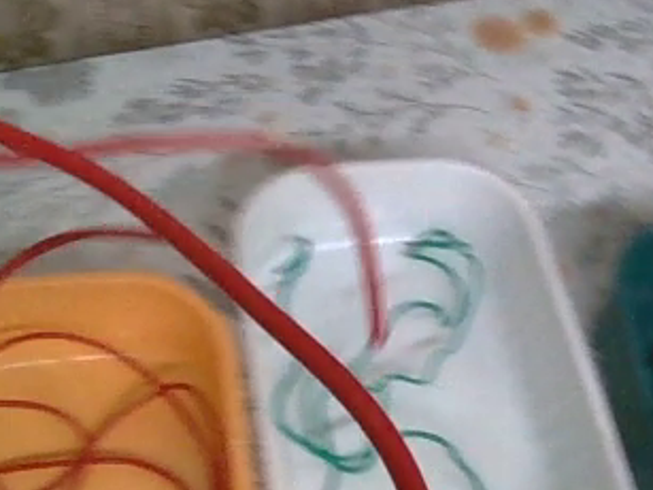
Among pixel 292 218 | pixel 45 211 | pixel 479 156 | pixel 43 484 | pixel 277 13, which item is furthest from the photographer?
pixel 277 13

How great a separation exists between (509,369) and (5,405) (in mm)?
263

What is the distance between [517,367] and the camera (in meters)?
0.456

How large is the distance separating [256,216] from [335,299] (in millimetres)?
72

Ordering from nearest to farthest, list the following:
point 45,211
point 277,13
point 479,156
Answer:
point 45,211 < point 479,156 < point 277,13

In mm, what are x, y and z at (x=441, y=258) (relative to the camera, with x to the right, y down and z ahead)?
(69, 8, 490)

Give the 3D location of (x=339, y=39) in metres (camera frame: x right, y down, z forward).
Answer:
(0.010, -0.144, 0.592)

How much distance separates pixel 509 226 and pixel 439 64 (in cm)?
17.7

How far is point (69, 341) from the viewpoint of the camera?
0.430 meters

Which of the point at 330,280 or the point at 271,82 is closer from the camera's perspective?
the point at 330,280

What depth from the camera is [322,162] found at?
53.2 cm

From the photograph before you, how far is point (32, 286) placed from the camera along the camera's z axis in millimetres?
395

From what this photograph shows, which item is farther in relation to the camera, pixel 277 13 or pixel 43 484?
pixel 277 13

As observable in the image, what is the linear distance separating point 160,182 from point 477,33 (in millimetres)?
263

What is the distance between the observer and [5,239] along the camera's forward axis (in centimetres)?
47.8

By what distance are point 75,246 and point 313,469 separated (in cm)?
18.5

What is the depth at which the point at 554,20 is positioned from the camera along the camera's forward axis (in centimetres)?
63.2

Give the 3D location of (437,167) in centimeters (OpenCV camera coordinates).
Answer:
(6.2, -4.3, 46.0)

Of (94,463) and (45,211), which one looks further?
(45,211)

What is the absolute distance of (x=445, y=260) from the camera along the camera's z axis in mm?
488

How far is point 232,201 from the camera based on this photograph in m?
0.508

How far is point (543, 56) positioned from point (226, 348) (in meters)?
0.357

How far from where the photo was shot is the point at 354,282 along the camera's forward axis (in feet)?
1.576
